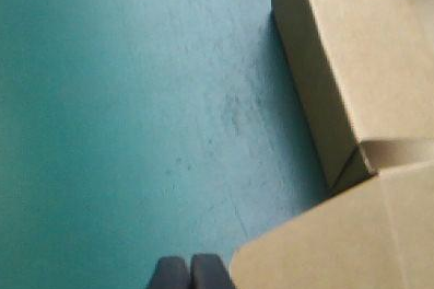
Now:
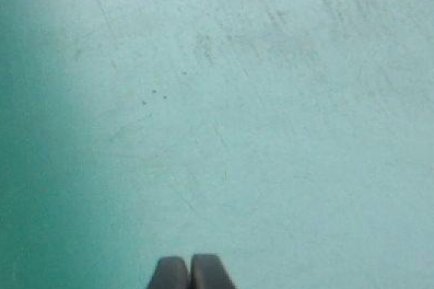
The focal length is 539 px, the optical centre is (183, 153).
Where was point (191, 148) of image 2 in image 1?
[212, 226]
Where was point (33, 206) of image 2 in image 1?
[62, 276]
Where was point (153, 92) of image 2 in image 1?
[179, 157]
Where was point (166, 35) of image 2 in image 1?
[197, 89]
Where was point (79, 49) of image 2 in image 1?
[109, 99]
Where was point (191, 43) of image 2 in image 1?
[221, 100]
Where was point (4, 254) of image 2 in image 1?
out of view
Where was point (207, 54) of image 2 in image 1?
[236, 115]
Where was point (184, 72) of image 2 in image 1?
[211, 136]
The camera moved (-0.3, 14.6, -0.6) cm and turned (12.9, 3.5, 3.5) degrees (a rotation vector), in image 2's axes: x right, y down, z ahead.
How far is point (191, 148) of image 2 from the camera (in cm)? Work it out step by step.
Match in image 1: (212, 226)
Lens distortion: small
Without the rotation = (212, 226) rotated by (-12.9, -3.5, -3.5) degrees = (188, 354)
Shift in y = 354 − 148 = 206 px
Pixels from centre = 354 − 153 = 201 px
Depth = (focal length × move down − pixels from centre × move ahead) / shift = (539 × 14.6 − 201 × (-0.6)) / 206 = (7869.4 − (-120.6)) / 206 = 7990 / 206 = 38.8 cm
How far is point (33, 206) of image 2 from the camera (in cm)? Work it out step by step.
Match in image 1: (62, 276)
Lens distortion: small
Without the rotation = (62, 276) rotated by (-12.9, -3.5, -3.5) degrees = (27, 426)
Shift in y = 426 − 206 = 220 px
Pixels from centre = 426 − 153 = 273 px
Depth = (focal length × move down − pixels from centre × move ahead) / shift = (539 × 14.6 − 273 × (-0.6)) / 220 = (7869.4 − (-163.8)) / 220 = 8033.2 / 220 = 36.5 cm
